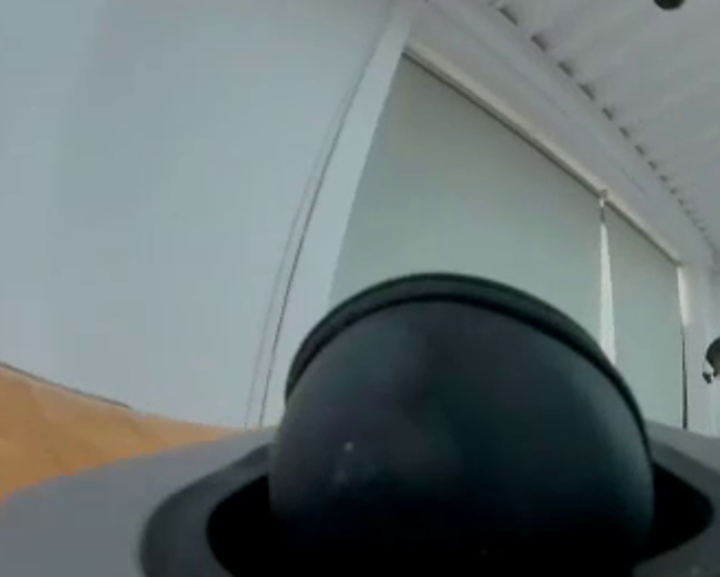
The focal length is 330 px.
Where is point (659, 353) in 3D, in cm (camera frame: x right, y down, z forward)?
(238.8, 61.3, 199.1)

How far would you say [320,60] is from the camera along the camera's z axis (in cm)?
92.2

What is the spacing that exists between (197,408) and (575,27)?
2.134 m

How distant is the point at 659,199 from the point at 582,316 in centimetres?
149.4

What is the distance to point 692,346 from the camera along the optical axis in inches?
87.12

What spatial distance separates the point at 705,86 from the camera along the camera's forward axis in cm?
103.8

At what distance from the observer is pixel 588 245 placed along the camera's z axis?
1711mm

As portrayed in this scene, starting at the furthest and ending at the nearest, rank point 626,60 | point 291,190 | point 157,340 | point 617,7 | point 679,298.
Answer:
point 679,298, point 626,60, point 617,7, point 291,190, point 157,340

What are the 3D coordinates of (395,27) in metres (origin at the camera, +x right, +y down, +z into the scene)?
(0.075, -0.984, 1.055)

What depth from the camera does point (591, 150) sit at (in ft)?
5.405

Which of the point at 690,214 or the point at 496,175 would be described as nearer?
the point at 496,175

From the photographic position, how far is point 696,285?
2.297 metres

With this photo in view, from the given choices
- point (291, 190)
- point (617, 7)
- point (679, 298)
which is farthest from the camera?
point (679, 298)

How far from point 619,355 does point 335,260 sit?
6.404ft

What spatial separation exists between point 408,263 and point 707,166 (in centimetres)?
262.8

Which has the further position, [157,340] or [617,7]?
[617,7]

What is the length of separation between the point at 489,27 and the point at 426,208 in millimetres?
958

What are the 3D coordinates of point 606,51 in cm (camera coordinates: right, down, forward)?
(124.3, -129.7, 118.6)

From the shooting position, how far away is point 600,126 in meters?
1.498

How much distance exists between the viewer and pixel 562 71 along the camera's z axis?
4.578 feet

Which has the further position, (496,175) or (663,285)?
(663,285)

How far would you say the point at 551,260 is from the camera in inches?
58.78

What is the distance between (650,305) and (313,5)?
3009 millimetres
